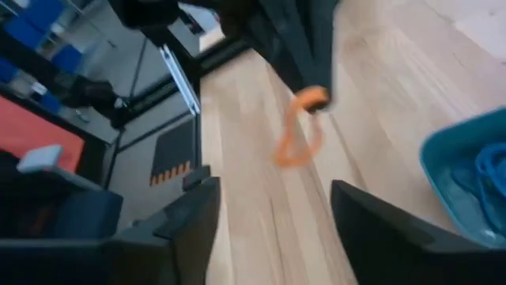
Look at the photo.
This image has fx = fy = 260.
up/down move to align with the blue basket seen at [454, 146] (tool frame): down by 1.1 inches
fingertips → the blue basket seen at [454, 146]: 8.3 inches
